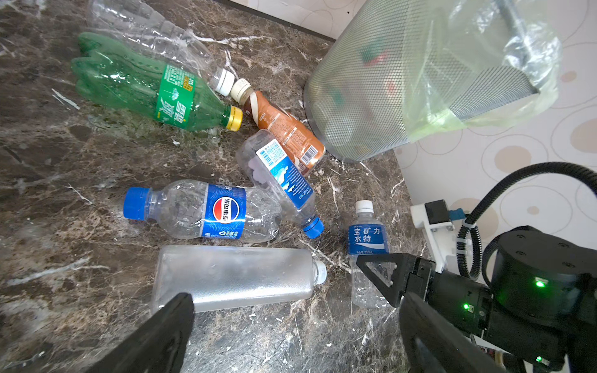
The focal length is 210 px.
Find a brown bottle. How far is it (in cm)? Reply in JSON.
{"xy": [303, 148], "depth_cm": 31.0}
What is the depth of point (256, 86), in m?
0.364
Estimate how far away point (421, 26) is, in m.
0.228
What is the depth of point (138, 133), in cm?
24.4
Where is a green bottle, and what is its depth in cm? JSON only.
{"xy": [123, 79], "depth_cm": 20.3}
